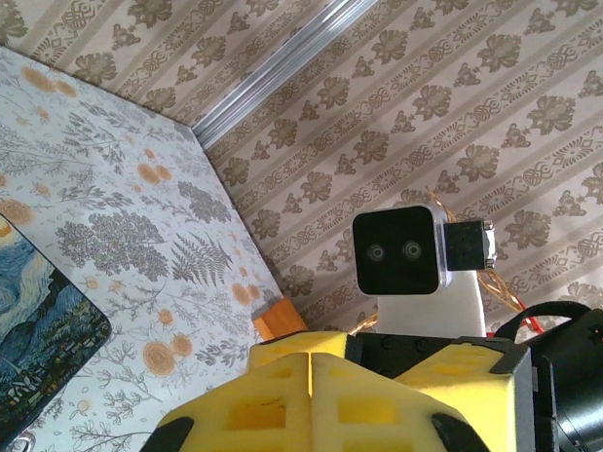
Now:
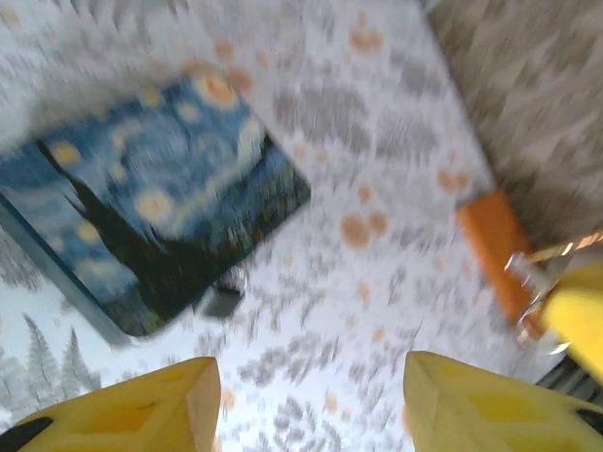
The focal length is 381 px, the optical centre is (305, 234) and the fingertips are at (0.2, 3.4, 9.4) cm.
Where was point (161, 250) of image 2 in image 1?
out of view
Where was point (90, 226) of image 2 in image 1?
out of view
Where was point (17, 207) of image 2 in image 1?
out of view
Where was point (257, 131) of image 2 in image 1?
[43, 267]
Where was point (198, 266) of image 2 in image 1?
out of view
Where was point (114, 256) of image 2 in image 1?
out of view
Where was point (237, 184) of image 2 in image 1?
[18, 331]
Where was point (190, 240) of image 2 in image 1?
out of view
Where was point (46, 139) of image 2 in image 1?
out of view
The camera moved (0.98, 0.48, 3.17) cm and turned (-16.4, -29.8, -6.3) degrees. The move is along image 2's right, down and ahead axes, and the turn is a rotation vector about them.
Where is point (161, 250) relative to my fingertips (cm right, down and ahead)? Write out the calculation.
Same point in image 1: out of view, so can't triangulate
Estimated depth ~ 22.3 cm
Right of the camera = (x - centre x) * depth / focal length = (161 - 305) * 22.3 / 381 = -8.4 cm
Down from the camera = (y - centre y) * depth / focal length = (250 - 234) * 22.3 / 381 = 0.9 cm
From the fingertips = (right, down, depth) - fingertips = (-8.4, 0.9, 22.3) - (0.2, 3.4, 9.4) = (-8.6, -2.5, 12.9) cm
Between the fingers? no
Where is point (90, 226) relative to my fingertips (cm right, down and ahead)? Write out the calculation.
Same point in image 1: out of view, so can't triangulate
Estimated depth ~ 20.6 cm
Right of the camera ~ -11.8 cm
Down from the camera ~ -0.4 cm
From the fingertips = (right, down, depth) - fingertips = (-11.8, -0.4, 20.6) - (0.2, 3.4, 9.4) = (-12.0, -3.8, 11.2) cm
Between the fingers? no
